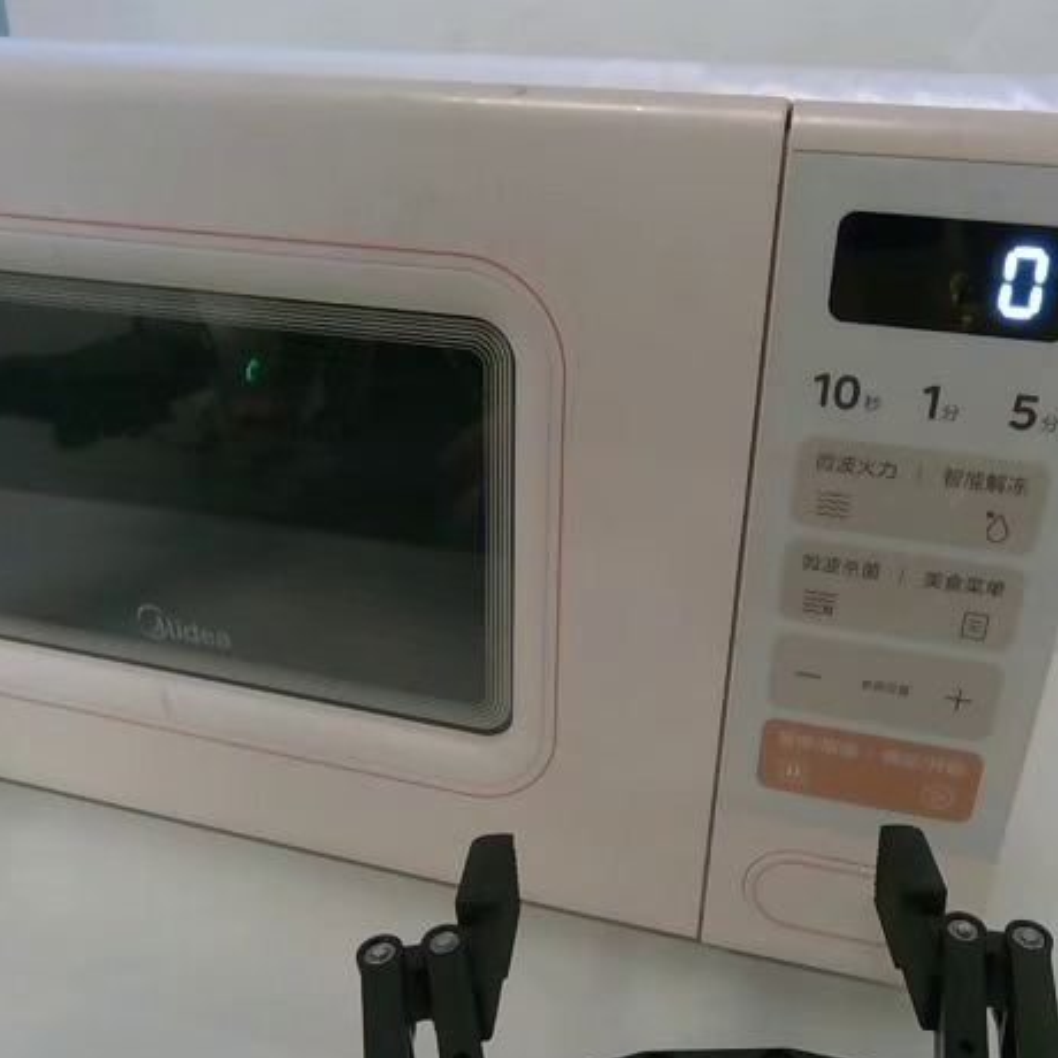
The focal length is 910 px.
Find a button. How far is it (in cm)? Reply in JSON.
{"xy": [822, 884], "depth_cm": 26.5}
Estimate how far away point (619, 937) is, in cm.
30.6
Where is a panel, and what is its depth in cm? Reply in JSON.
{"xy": [921, 530], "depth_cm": 22.1}
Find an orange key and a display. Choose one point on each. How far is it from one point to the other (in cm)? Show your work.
Orange key: pixel (877, 767), depth ~ 24.7 cm
Display: pixel (960, 279), depth ~ 19.9 cm
Difference across the image ~ 11.9 cm
Depth difference = 24.7 - 19.9 = 4.8 cm
Distance = sqrt(difference across the image**2 + depth difference**2) = sqrt(11.9**2 + 4.8**2) = 12.8 cm
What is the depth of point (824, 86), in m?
0.453
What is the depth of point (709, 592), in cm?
24.1
